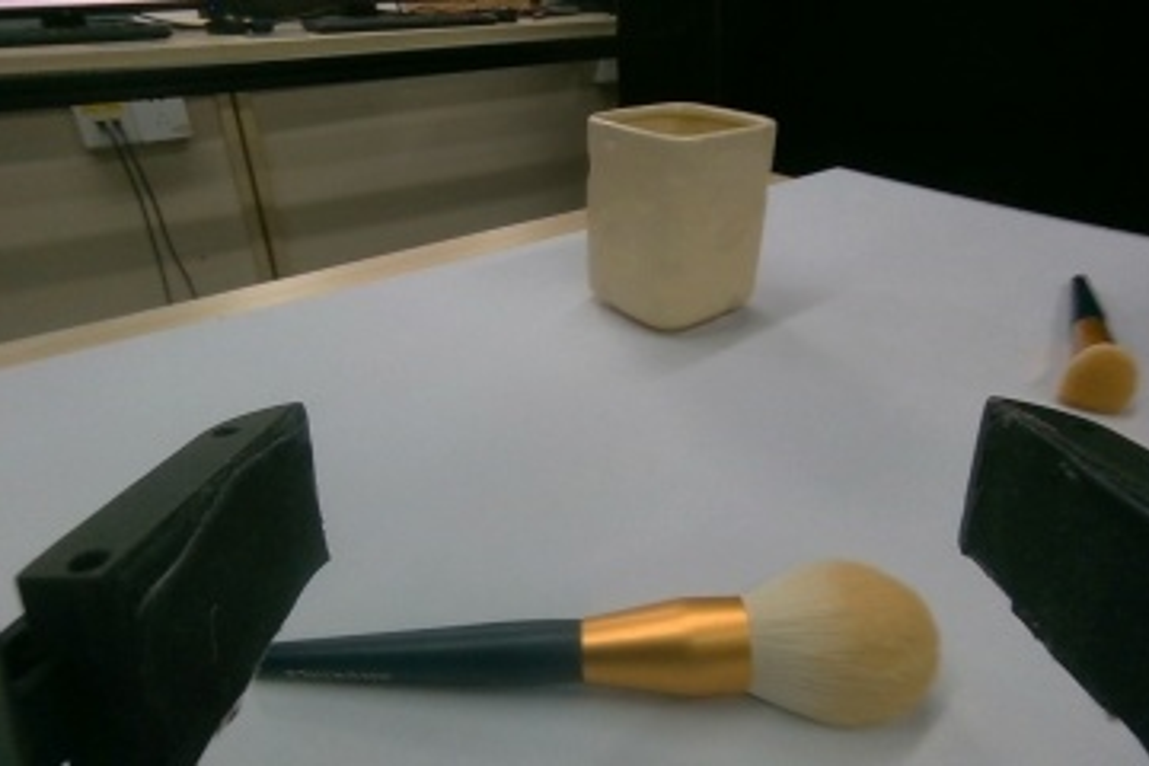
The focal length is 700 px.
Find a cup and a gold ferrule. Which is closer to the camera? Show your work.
Cup: pixel (681, 154), depth ~ 33.5 cm
Gold ferrule: pixel (668, 646), depth ~ 18.7 cm
Comparison: 18.7 < 33.5
Closer to the camera: gold ferrule
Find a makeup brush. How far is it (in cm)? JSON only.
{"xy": [818, 646], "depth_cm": 17.8}
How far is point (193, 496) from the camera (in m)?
0.065
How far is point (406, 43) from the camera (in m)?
1.159
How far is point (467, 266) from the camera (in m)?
0.483
